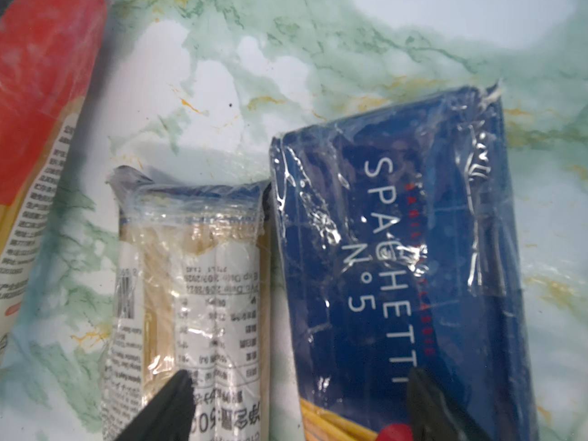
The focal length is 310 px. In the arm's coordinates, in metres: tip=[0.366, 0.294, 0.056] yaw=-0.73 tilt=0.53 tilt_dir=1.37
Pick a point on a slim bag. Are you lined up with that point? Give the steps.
Slim bag: pixel (188, 300)
Where the gripper would land: (302, 369)
Offset right in the image ≈ -0.048 m
Offset up in the image ≈ 0.018 m
Image right, in the arm's axes = (cos(yaw), sin(yaw)) = (cos(-0.73), sin(-0.73)) = (0.745, -0.667)
Image up, in the arm's axes = (-sin(yaw), cos(yaw)) = (0.667, 0.745)
Move = offset right × image right + offset up × image up = -0.048 × (0.745, -0.667) + 0.018 × (0.667, 0.745) = (-0.024, 0.045) m
Target = tip + move = (0.366, 0.294) + (-0.024, 0.045) = (0.342, 0.339) m
Distance to move = √((-0.024)² + 0.045²) = 0.051 m
Lined up (within 0.02 m)? 0.051 ≥ 0.02, so no
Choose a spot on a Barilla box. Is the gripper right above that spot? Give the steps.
Barilla box: pixel (405, 229)
Where the gripper would land: (302, 369)
Offset right in the image ≈ 0.032 m
Offset up in the image ≈ 0.045 m
Image right, in the arm's axes = (cos(yaw), sin(yaw)) = (cos(-0.73), sin(-0.73)) = (0.745, -0.667)
Image up, in the arm's axes = (-sin(yaw), cos(yaw)) = (0.667, 0.745)
Move = offset right × image right + offset up × image up = 0.032 × (0.745, -0.667) + 0.045 × (0.667, 0.745) = (0.054, 0.012) m
Target = tip + move = (0.366, 0.294) + (0.054, 0.012) = (0.420, 0.306) m
Distance to move = √(0.054² + 0.012²) = 0.055 m
Lined up (within 0.02 m)? 0.055 ≥ 0.02, so no
